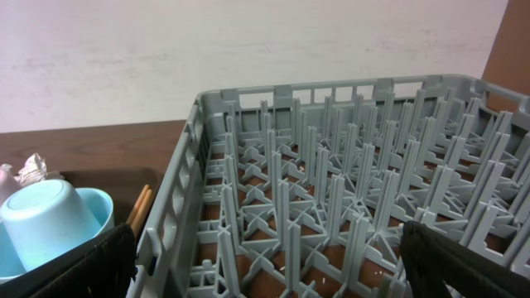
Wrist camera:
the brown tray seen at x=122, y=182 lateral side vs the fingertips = Left.
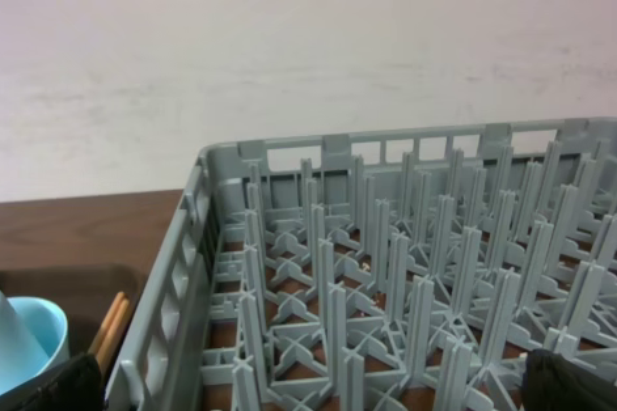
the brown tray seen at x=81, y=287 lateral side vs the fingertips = Left.
